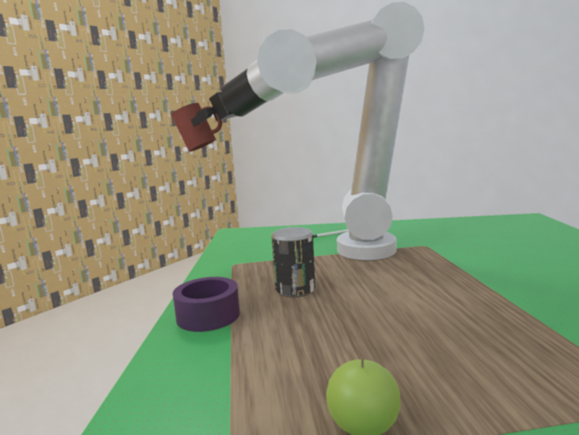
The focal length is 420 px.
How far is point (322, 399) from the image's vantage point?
0.470 meters

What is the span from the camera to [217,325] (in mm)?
637

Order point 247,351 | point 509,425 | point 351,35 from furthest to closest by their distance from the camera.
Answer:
point 351,35 → point 247,351 → point 509,425

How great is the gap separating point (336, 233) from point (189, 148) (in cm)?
43.4

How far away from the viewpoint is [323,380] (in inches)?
19.76

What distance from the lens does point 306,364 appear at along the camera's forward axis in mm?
537

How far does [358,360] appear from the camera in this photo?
426 millimetres

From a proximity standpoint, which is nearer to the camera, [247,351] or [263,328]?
[247,351]

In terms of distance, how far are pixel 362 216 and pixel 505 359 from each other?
0.413m

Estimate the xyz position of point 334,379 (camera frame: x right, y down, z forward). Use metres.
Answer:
(0.044, 0.160, 0.414)

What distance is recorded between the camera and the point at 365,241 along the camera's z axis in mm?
905

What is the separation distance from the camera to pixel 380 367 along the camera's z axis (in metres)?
0.415

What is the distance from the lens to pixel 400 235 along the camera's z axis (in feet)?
3.459

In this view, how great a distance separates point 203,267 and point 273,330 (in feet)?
1.104

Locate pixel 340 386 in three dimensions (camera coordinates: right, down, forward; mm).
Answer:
(49, 162, 401)

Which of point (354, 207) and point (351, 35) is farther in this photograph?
point (354, 207)

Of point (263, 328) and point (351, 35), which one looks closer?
point (263, 328)

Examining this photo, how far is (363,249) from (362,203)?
9.7 centimetres

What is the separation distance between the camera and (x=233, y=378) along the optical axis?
1.698 ft

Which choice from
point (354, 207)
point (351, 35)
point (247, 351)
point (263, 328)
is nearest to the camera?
point (247, 351)

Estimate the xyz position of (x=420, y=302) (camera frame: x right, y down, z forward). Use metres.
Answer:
(0.215, 0.140, 0.688)

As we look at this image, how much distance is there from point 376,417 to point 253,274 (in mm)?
497

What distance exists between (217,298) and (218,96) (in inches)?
16.09
